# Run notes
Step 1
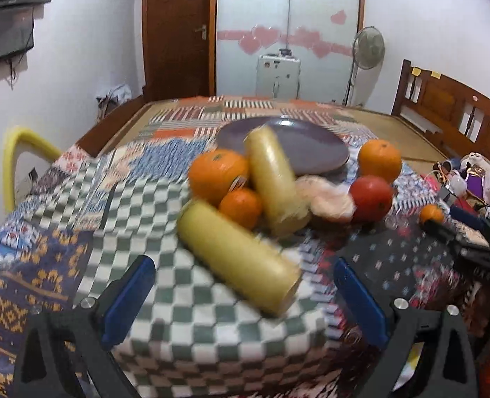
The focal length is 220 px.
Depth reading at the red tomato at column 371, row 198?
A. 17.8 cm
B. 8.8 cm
A.
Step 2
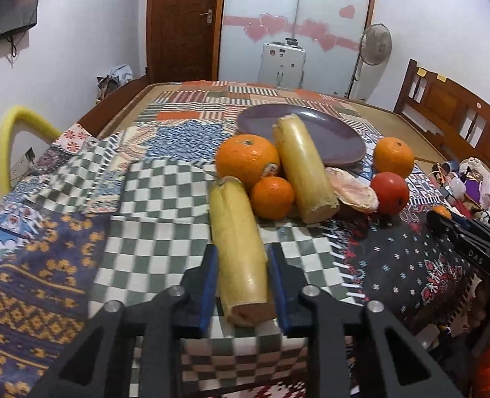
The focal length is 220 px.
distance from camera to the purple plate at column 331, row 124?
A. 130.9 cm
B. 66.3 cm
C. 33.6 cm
C.
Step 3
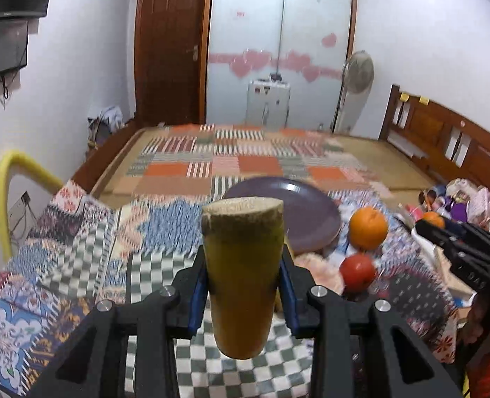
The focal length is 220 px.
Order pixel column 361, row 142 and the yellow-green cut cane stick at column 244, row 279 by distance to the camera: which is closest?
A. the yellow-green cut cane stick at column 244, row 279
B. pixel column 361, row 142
A.
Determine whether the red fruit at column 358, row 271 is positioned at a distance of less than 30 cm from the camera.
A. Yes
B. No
A.
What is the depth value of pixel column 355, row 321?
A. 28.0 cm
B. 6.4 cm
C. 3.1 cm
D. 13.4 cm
B.
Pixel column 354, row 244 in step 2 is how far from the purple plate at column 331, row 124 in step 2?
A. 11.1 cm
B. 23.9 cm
B.
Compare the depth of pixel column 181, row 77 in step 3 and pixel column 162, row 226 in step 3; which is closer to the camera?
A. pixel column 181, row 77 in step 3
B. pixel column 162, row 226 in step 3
B.
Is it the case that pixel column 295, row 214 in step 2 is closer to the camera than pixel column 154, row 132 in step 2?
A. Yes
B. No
A.
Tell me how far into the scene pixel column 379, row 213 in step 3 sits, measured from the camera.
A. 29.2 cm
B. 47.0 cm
A.
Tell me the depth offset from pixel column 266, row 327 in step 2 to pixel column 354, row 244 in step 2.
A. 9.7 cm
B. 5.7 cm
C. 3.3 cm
B.
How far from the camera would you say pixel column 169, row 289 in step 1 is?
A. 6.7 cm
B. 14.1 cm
B.
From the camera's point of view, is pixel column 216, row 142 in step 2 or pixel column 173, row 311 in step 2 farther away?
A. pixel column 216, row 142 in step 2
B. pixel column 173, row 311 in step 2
A.
